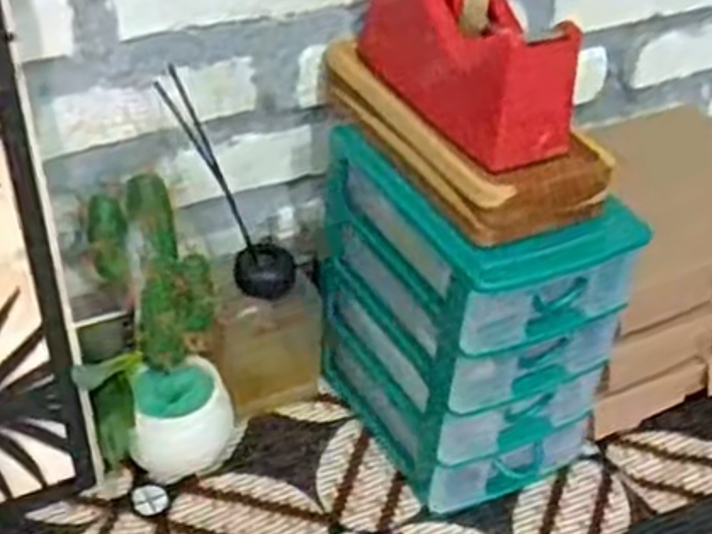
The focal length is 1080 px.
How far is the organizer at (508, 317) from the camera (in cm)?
76.3
